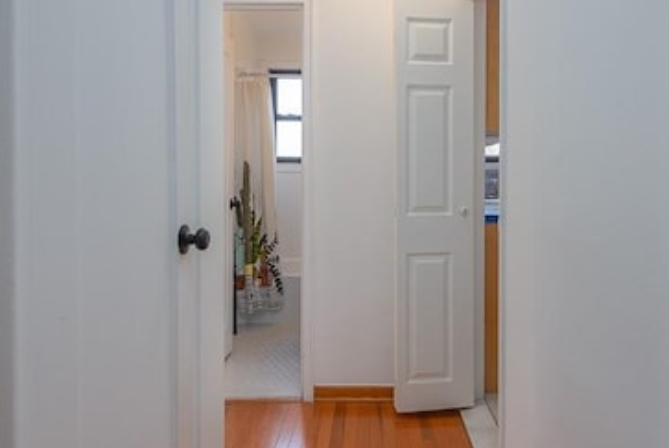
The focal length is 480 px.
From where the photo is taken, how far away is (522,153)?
1.45 meters

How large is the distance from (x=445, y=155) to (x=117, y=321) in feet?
5.98

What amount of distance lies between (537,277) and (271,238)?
3.73 m

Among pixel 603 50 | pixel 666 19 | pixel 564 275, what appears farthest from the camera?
pixel 564 275

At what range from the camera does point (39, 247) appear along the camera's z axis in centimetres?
61

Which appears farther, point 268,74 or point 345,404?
point 268,74

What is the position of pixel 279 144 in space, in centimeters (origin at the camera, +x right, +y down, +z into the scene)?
(-57, -87, 523)

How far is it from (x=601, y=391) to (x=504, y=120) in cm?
95

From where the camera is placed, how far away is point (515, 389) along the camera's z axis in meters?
1.56

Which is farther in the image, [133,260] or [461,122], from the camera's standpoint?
[461,122]

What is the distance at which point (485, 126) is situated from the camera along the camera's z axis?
8.38ft

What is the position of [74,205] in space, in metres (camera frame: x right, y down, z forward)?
(-0.35, -0.03, 0.70)

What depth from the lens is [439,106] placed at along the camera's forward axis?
234cm

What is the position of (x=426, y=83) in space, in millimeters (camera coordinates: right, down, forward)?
(470, -705, 2327)

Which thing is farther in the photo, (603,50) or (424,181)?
(424,181)

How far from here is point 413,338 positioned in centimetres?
244

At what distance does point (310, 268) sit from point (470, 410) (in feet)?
3.58

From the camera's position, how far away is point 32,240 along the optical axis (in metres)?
0.60

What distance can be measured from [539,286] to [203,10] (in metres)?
1.21

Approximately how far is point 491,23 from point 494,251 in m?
1.31

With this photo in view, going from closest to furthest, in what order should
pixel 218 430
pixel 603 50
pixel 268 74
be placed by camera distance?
1. pixel 603 50
2. pixel 218 430
3. pixel 268 74

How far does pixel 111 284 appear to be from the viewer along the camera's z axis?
0.87 m

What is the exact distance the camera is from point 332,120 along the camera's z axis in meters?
2.58
